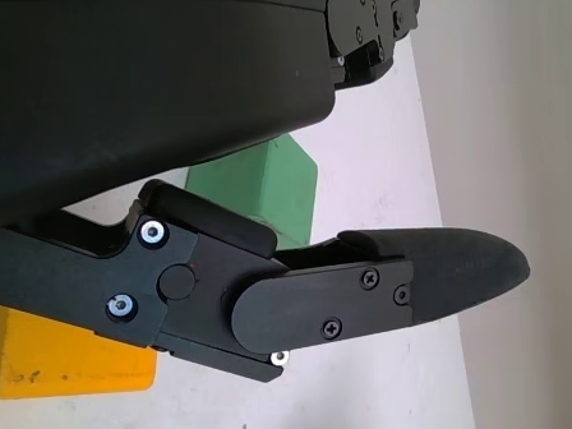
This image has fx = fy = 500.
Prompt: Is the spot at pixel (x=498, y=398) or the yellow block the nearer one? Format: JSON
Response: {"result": "yellow block"}

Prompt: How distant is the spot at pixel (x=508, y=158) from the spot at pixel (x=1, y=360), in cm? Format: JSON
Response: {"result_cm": 51.7}

